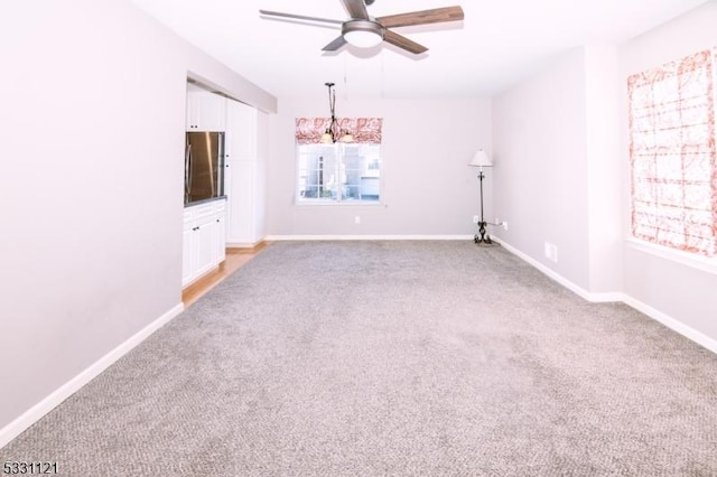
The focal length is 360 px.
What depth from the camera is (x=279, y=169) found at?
6.90 meters

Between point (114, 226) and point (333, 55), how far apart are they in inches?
117

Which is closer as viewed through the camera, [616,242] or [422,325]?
[422,325]

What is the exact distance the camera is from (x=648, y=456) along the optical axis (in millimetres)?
1529

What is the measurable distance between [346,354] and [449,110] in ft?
18.5

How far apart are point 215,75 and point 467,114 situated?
4.55m

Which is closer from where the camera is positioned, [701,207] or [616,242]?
[701,207]

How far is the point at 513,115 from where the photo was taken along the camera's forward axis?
560 centimetres

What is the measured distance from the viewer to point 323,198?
7156 millimetres

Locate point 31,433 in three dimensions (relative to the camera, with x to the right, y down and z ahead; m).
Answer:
(-1.53, 0.91, 1.71)

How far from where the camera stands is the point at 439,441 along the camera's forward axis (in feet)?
5.38

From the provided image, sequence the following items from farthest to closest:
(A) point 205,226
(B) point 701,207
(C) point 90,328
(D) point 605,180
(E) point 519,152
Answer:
(E) point 519,152, (A) point 205,226, (D) point 605,180, (B) point 701,207, (C) point 90,328

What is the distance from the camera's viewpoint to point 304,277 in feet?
14.5

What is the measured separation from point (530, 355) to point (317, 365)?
142 centimetres

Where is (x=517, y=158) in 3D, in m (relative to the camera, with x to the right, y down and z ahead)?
(2.39, -1.21, 5.51)

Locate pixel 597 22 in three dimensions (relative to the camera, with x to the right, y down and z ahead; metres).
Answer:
(2.00, -1.80, 3.04)

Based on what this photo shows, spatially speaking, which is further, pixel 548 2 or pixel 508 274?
pixel 508 274

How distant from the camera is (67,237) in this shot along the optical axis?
203cm

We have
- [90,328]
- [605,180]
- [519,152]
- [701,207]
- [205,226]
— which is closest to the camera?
[90,328]

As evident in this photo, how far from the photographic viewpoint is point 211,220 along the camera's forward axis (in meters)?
4.45

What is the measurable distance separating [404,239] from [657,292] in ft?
14.0

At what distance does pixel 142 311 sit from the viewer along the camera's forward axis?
2.76 metres

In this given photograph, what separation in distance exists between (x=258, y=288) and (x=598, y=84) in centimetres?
398
